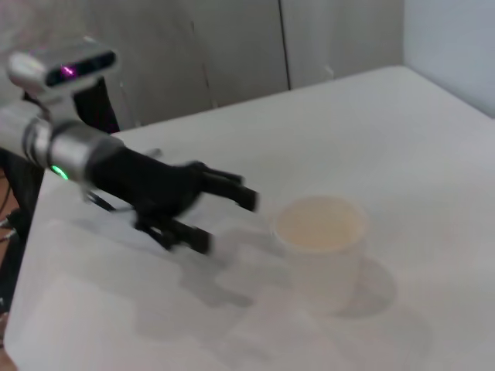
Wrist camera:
**Question:** Determine whether the cup is wider than 43mm.
**Answer:** Yes

**Question:** Tell me how far into the scene the cup sits, measured from the camera. Give it in millimeters.
**Answer:** 421mm

**Question:** What's your best estimate of how long the cup is? Give it in millimeters.
**Answer:** 97mm

